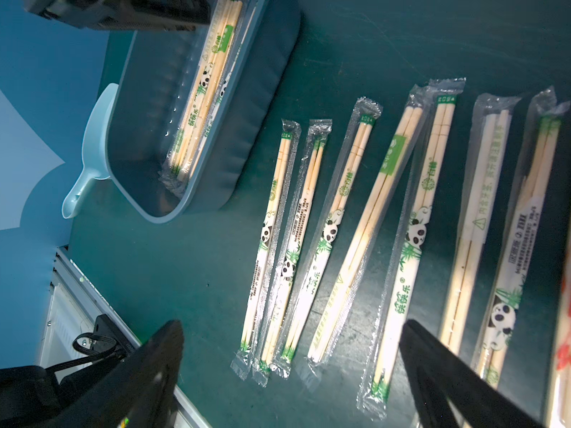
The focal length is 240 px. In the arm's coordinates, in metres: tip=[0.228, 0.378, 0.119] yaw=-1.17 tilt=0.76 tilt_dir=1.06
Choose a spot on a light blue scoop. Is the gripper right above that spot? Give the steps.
Light blue scoop: at (95, 171)
Going straight down, the gripper lands at: (356, 291)
Gap right in the image: about -0.393 m
Gap up in the image: about 0.129 m
Image right, in the arm's axes = (cos(yaw), sin(yaw)) = (cos(-1.17), sin(-1.17)) = (0.390, -0.921)
Image up, in the arm's axes = (-sin(yaw), cos(yaw)) = (0.921, 0.390)
Move = gap right * image right + gap up * image up = -0.393 * (0.390, -0.921) + 0.129 * (0.921, 0.390) = (-0.034, 0.412) m
New position = tip + move = (0.228, 0.378) + (-0.034, 0.412) = (0.194, 0.790) m
Length of the move = sqrt((-0.034)^2 + 0.412^2) = 0.413 m
Lined up (within 0.02 m)? 0.413 >= 0.02, so no
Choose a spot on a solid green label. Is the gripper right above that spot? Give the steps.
Solid green label: at (397, 144)
Going straight down, the gripper lands at: (356, 291)
Gap right in the image: about 0.034 m
Gap up in the image: about 0.102 m
Image right, in the arm's axes = (cos(yaw), sin(yaw)) = (cos(-1.17), sin(-1.17)) = (0.390, -0.921)
Image up, in the arm's axes = (-sin(yaw), cos(yaw)) = (0.921, 0.390)
Move = gap right * image right + gap up * image up = 0.034 * (0.390, -0.921) + 0.102 * (0.921, 0.390) = (0.107, 0.008) m
New position = tip + move = (0.228, 0.378) + (0.107, 0.008) = (0.335, 0.386) m
Length of the move = sqrt(0.107^2 + 0.008^2) = 0.107 m
Lined up (within 0.02 m)? 0.107 >= 0.02, so no
